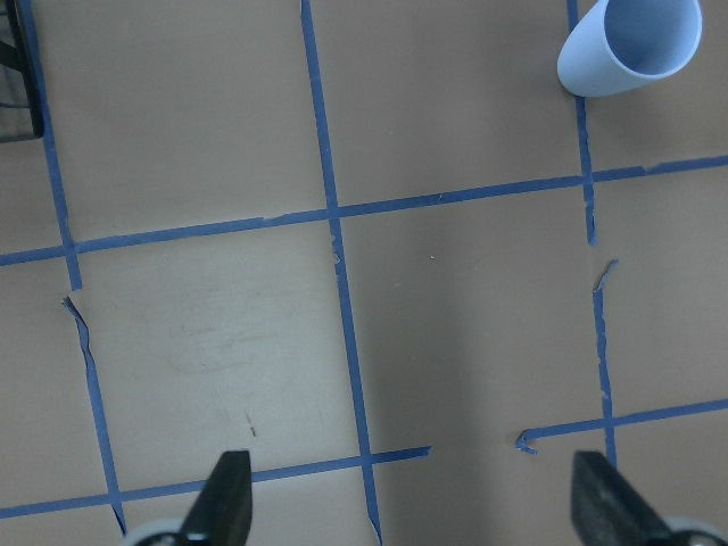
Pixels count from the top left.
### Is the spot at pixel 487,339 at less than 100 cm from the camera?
yes

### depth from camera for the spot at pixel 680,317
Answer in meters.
Approximately 0.517 m.

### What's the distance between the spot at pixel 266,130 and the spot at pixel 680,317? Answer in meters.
Somewhere around 0.437 m.

